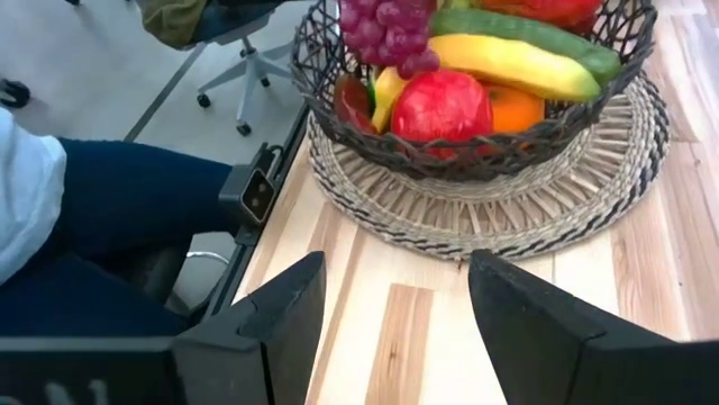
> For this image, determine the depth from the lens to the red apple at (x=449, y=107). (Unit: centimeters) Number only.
27.1
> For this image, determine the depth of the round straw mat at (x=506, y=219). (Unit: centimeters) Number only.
33.7
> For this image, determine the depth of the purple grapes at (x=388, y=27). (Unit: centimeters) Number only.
27.9
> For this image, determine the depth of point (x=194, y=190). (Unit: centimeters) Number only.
71.8
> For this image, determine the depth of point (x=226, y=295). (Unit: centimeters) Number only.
34.5
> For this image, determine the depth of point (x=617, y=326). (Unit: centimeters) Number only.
6.2
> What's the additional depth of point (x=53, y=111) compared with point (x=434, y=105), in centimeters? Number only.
197.7
